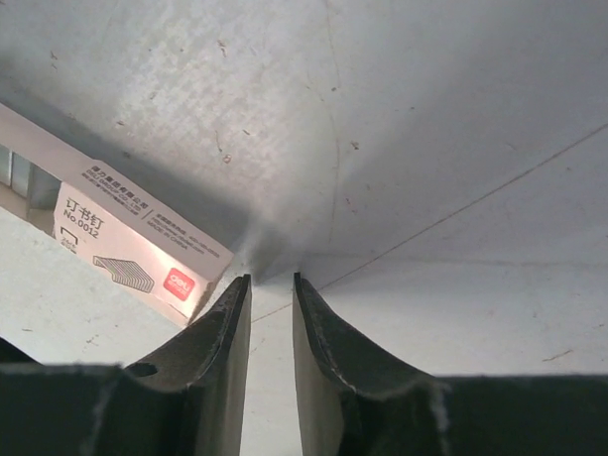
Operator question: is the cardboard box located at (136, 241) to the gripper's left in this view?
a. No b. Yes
b

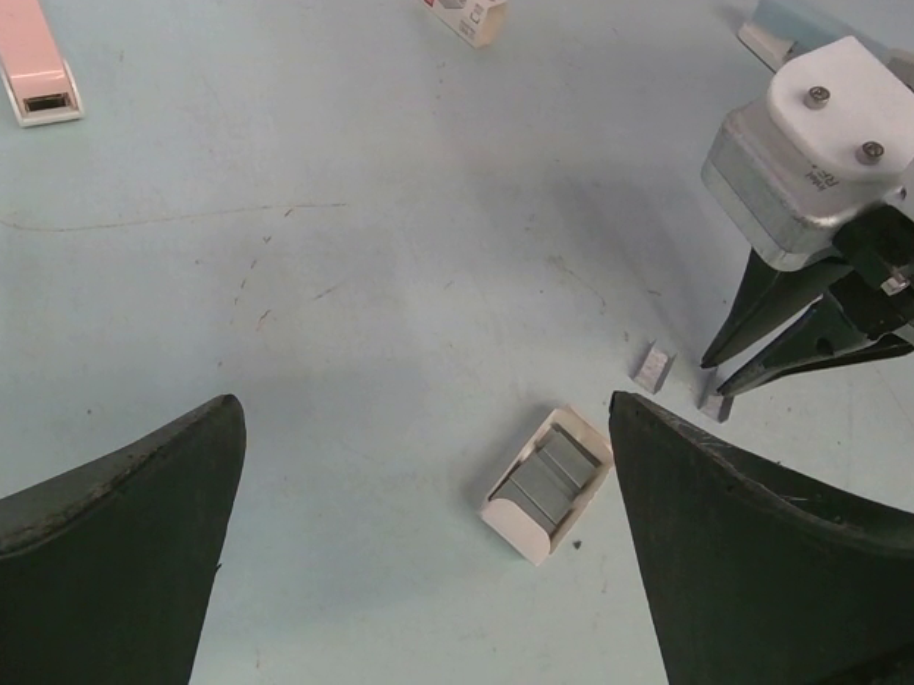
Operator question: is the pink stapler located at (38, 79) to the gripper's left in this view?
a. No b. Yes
b

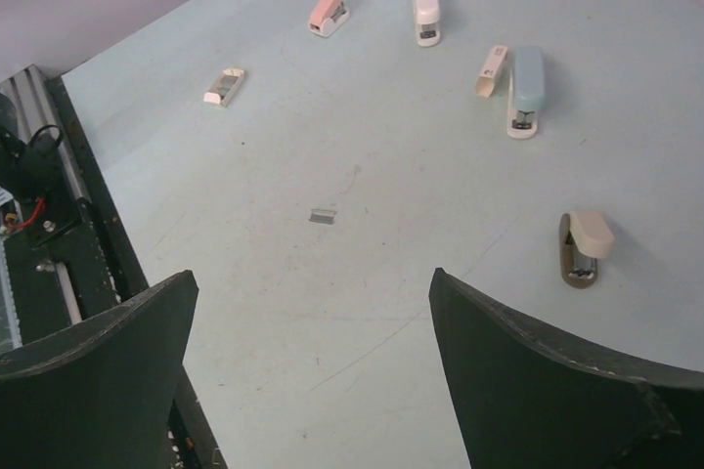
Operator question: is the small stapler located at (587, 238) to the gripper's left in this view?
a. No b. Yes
a

